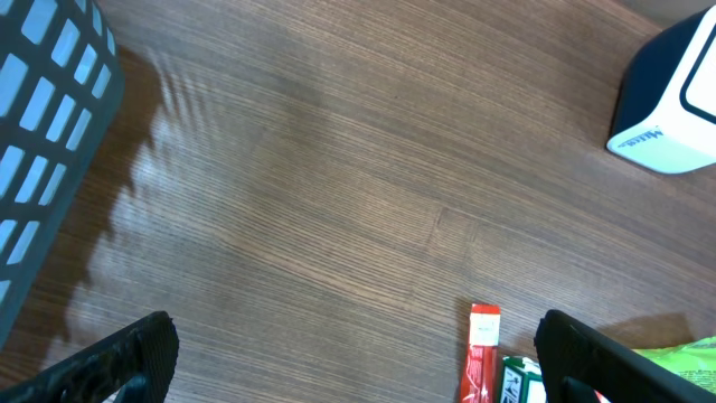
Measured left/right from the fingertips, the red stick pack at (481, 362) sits 10 cm to the right.
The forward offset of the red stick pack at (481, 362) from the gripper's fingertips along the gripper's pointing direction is 14 cm.
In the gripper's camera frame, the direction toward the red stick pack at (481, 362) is down.
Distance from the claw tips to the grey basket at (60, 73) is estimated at 21 cm.
